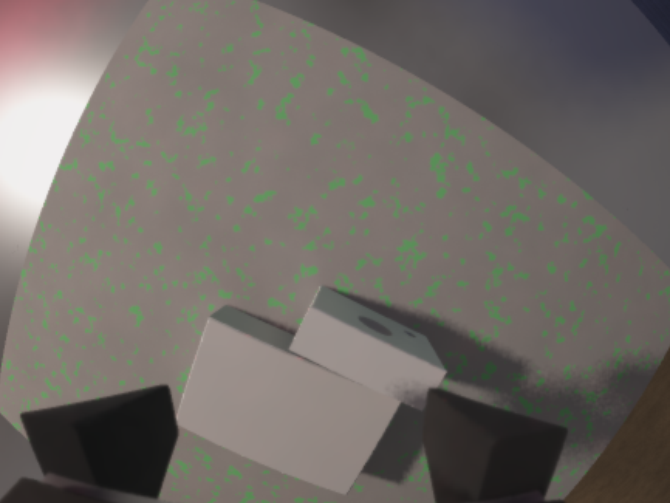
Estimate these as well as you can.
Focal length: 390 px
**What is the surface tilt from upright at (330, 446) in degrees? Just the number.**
90

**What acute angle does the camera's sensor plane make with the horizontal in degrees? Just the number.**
6

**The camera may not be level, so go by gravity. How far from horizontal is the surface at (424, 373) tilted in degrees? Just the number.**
1

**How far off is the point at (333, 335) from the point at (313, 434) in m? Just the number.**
0.064

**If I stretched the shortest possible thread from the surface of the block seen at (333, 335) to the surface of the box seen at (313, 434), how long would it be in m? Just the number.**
0.006

